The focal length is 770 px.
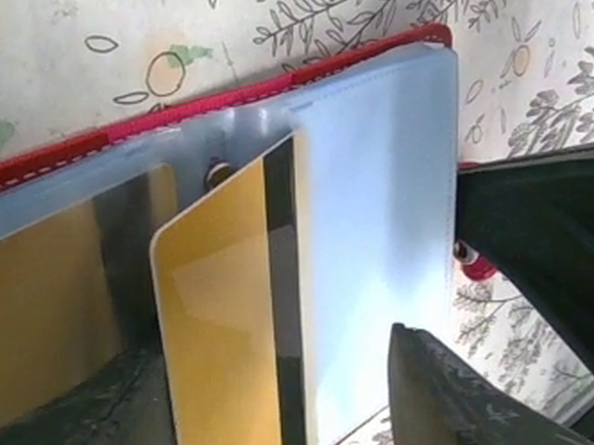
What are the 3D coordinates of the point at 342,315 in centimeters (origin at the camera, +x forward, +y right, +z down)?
(18.5, 1.1, 2.2)

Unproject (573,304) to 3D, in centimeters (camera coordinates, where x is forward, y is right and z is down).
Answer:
(18.9, 6.8, 2.0)

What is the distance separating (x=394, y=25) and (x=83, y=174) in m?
0.091

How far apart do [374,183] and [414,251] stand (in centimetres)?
2.8

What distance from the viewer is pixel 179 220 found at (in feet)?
0.420

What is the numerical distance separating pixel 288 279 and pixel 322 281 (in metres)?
0.014

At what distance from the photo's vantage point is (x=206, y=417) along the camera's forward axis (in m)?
0.147

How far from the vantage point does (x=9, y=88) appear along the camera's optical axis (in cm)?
12.0

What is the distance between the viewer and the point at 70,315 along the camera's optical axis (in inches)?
5.07

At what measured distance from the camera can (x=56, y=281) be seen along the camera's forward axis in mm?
125

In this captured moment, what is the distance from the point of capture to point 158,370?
0.121m

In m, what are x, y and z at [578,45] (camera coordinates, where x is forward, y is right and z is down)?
(0.259, 0.095, -0.059)

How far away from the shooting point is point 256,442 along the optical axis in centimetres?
16.5

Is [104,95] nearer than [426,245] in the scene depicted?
Yes

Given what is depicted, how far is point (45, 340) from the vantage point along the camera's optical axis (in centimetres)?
12.6

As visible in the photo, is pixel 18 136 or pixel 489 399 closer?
pixel 489 399

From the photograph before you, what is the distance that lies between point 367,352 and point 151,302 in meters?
0.073

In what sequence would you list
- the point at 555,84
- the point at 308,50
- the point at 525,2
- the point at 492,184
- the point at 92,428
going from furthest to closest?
1. the point at 555,84
2. the point at 525,2
3. the point at 492,184
4. the point at 308,50
5. the point at 92,428

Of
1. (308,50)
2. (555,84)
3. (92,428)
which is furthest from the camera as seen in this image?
(555,84)

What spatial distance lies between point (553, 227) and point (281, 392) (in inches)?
3.03

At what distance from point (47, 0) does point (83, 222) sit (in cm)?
3.5

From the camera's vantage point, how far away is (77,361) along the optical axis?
0.133 m

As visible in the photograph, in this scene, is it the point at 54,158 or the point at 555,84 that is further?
the point at 555,84
